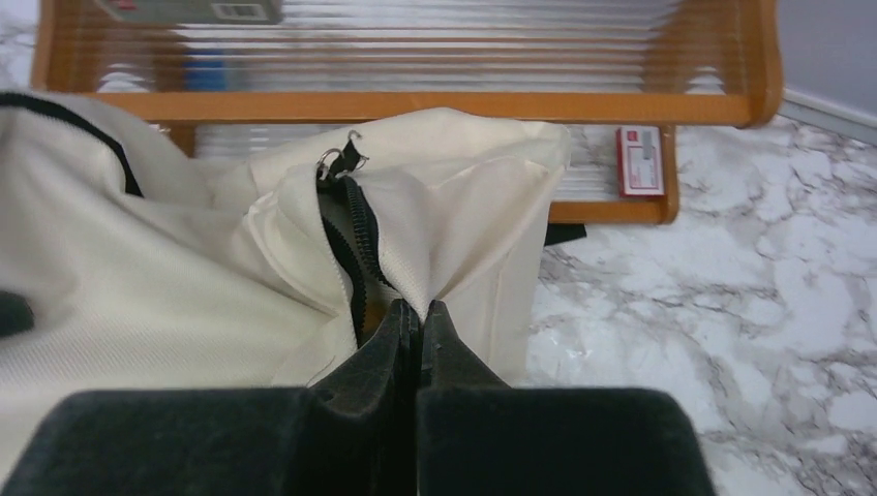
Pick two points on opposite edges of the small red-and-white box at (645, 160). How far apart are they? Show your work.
Physical size: about 4.1 cm
Endpoints: (620, 162), (662, 159)
Apparent size = sqrt((662 - 620)^2 + (162 - 159)^2) = 42 px
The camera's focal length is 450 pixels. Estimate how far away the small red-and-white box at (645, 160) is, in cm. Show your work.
Depth = focal length * physical size / apparent size = 450 * 4.1 / 42 = 43.9 cm
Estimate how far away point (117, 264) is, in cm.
16.3
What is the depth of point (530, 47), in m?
0.447
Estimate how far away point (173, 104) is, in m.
0.301
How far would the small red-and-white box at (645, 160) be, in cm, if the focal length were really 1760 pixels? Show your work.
Depth = focal length * physical size / apparent size = 1760 * 4.1 / 42 = 171.8 cm
